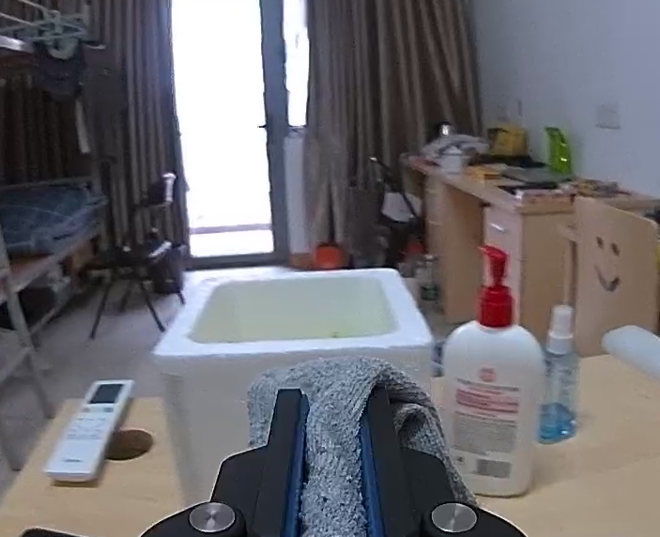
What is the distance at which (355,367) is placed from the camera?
0.124 metres

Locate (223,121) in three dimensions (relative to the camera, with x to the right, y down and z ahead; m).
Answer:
(-0.714, -0.986, 3.765)

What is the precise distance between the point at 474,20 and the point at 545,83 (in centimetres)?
115.2

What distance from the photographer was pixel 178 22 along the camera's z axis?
3.566 m

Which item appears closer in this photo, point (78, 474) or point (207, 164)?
point (78, 474)

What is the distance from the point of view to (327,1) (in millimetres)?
3426

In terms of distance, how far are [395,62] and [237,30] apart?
3.560 feet

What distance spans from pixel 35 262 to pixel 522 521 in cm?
267.7

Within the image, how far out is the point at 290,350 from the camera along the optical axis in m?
0.342

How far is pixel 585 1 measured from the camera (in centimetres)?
208.1

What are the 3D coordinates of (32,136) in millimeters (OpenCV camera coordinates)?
(-2012, -882, 3471)

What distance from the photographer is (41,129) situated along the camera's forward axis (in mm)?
3463

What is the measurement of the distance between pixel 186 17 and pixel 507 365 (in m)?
3.784

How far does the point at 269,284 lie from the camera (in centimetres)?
49.5

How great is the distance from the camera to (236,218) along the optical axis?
12.926 ft

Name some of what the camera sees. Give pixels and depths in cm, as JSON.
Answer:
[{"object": "white remote", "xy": [91, 429], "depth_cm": 51.7}, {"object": "grey knitted sock", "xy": [340, 532], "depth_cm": 8.5}]

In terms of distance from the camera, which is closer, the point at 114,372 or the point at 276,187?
the point at 114,372

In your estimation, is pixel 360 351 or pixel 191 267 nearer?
pixel 360 351
